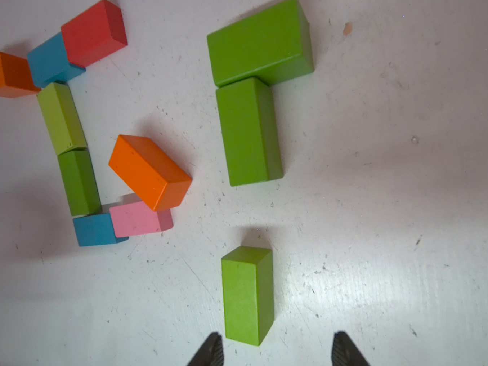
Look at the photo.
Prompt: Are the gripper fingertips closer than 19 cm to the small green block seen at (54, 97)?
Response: No.

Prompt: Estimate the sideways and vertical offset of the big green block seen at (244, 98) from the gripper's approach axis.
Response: 2.4 cm left and 7.7 cm up.

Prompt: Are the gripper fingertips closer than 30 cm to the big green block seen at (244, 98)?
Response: Yes.

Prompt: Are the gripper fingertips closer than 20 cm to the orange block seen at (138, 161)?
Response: Yes.

